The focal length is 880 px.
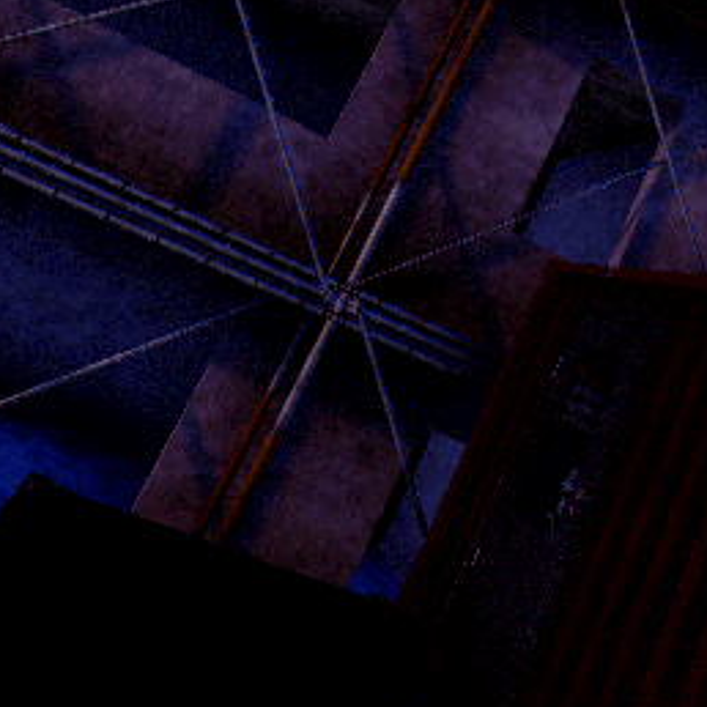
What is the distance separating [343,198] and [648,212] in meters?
3.10

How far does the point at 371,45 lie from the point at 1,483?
8203 millimetres

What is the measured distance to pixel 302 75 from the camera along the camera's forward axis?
51.6ft

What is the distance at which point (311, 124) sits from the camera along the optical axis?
15.9 meters

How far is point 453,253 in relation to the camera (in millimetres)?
8399

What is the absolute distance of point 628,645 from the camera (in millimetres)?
3773

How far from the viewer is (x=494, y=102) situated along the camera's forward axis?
27.0 feet

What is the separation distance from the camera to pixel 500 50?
322 inches

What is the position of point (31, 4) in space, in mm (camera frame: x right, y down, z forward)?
(-2670, -2972, 7694)

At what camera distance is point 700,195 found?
862cm

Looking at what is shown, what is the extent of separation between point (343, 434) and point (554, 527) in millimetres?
3875

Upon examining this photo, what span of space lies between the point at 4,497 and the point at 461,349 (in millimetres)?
7459

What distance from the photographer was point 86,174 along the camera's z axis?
629cm

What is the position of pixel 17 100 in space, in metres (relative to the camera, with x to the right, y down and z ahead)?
(-2.72, -2.16, 7.80)

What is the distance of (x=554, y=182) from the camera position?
52.8ft

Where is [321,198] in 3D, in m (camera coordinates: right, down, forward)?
(-0.28, -1.44, 8.19)
